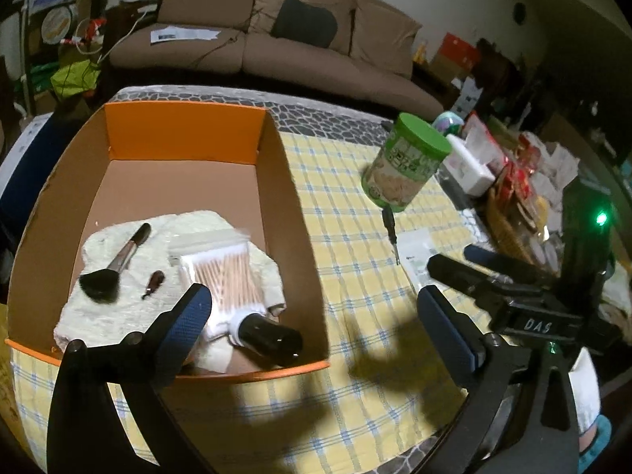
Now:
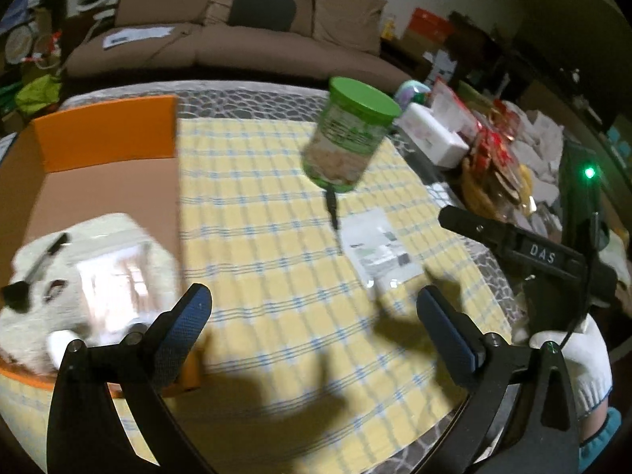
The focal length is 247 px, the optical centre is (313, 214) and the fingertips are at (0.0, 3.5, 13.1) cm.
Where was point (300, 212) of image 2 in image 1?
[365, 226]
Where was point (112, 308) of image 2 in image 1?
[221, 301]
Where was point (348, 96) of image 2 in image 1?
[414, 133]
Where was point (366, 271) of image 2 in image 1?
[418, 279]
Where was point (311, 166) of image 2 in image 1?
[372, 187]
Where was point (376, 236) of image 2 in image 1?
[423, 251]
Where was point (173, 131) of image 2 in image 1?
[260, 141]
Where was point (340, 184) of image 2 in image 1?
[396, 205]
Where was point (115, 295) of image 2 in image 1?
[225, 289]
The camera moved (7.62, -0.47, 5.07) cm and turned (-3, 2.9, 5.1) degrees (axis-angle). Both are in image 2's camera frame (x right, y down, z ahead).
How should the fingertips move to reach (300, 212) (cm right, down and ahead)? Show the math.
Same point in image 1: (365, 226)
Lens distortion: small
With the camera's turn undone = (365, 226) rotated by (3, -2.9, -5.1) degrees = (352, 209)
Shift in x = 352 − 300 = 52 px
Pixels from centre = 352 − 313 = 39 px
Depth = (focal length × move right − pixels from centre × move ahead) ÷ shift = (247 × 7.62 − 39 × 5.07) ÷ 52 = (1882.14 − 197.73) ÷ 52 = 1684.41 ÷ 52 = 32.4 cm
Right of the camera = (x − centre x) × depth ÷ focal length = (300 − 313) × 32.4 ÷ 247 = -1.7 cm
Down from the camera = (y − centre y) × depth ÷ focal length = (212 − 214) × 32.4 ÷ 247 = -0.3 cm
Offset = (right, down, depth) − fingertips = (-1.7, -0.3, 32.4) − (0.0, 3.5, 13.1) = (-1.7, -3.8, 19.3) cm
Would closing now pinch that exact spot? no
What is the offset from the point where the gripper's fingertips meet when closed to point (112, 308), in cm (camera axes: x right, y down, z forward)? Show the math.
Same point in image 1: (221, 301)
Lens distortion: too large to triangulate
Depth ≈ 13.0 cm
Right of the camera ≈ -15.2 cm
Down from the camera ≈ 7.1 cm
Offset = (right, down, depth) − fingertips = (-15.2, 7.1, 13.0) − (0.0, 3.5, 13.1) = (-15.2, 3.6, -0.1) cm
Would closing now pinch that exact spot? no
